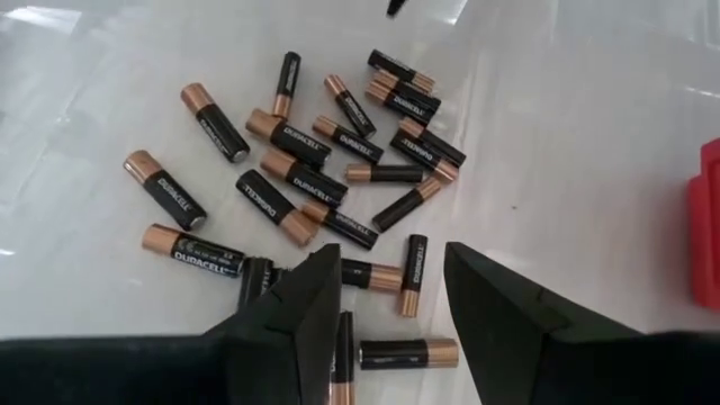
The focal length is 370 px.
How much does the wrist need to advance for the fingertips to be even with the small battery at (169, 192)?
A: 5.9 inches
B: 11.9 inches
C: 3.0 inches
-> C
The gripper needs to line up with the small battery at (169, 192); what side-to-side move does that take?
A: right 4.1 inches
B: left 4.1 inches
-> B
